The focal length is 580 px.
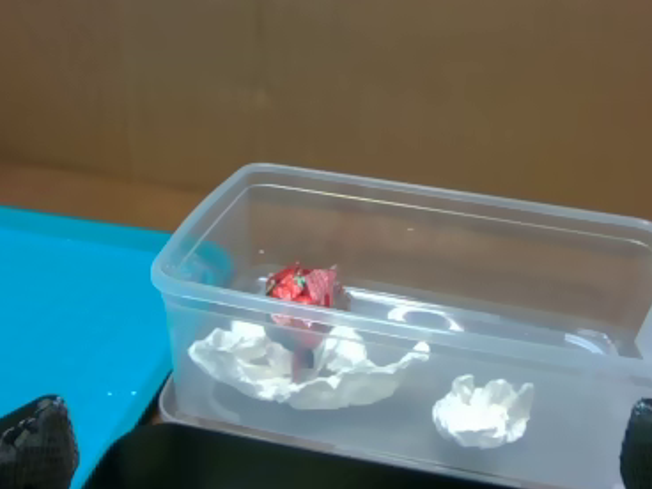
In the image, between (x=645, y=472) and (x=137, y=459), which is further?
(x=137, y=459)

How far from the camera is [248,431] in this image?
1.081 ft

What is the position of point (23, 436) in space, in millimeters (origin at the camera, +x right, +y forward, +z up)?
(-43, 85, -27)

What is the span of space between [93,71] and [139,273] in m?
0.269

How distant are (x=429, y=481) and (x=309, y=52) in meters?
0.429

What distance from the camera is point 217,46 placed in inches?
22.94

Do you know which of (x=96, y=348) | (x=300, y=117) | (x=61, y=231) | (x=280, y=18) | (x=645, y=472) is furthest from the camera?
(x=300, y=117)

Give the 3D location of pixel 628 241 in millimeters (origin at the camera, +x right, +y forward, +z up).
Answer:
(220, 410, 2)

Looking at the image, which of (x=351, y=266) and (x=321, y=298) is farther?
(x=351, y=266)

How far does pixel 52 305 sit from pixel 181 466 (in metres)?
0.201

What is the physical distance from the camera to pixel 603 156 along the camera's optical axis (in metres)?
0.565

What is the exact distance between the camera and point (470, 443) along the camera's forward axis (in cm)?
30.8

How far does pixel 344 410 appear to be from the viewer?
1.023 feet

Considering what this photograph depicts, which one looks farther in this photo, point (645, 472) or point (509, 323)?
point (509, 323)

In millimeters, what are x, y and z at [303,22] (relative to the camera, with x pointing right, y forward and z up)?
(-21, 555, 219)

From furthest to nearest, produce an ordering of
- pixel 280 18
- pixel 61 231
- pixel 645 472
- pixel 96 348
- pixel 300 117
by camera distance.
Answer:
pixel 300 117, pixel 280 18, pixel 61 231, pixel 96 348, pixel 645 472

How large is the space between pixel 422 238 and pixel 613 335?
0.540 feet

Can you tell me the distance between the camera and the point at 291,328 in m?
0.293

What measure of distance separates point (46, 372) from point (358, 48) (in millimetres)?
392

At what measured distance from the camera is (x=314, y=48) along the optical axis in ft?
1.859

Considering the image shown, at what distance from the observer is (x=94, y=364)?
382 mm

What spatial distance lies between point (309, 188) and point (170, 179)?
27.7cm

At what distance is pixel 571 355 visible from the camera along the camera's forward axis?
26.6 cm
